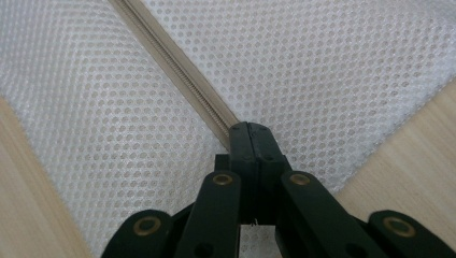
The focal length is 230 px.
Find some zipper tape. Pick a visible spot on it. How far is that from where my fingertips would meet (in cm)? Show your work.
Where the fingertips would meet: at (246, 142), depth ≈ 11.2 cm
Zipper tape: at (177, 65), depth ≈ 10.4 cm
Ahead = object depth - fingertip depth = 10.4 - 11.2 = -0.8 cm
Right of the fingertips ≈ -3.1 cm
Down from the fingertips ≈ -3.5 cm
Straight-line distance = √(ahead² + right² + down²) = √((-0.8)² + (-3.1)² + (-3.5)²) = 4.7 cm
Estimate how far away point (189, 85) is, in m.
0.10
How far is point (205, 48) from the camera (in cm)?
12.1
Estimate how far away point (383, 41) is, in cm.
9.8
